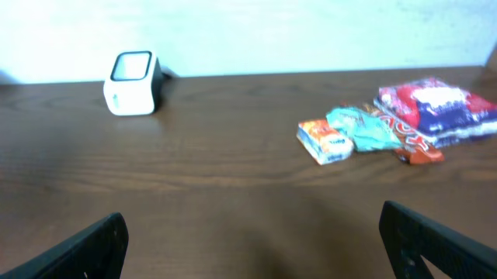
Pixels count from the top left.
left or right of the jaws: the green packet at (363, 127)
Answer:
Right.
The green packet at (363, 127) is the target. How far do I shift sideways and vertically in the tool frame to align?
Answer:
16.6 cm to the right and 6.4 cm down.
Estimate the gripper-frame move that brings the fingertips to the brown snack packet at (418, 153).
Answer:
23.1 cm to the right, 8.8 cm down and 22.9 cm forward.
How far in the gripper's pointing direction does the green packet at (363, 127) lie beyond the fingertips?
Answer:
Around 26.4 cm.
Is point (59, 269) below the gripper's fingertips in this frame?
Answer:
Yes.
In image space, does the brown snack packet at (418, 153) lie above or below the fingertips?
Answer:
Above.
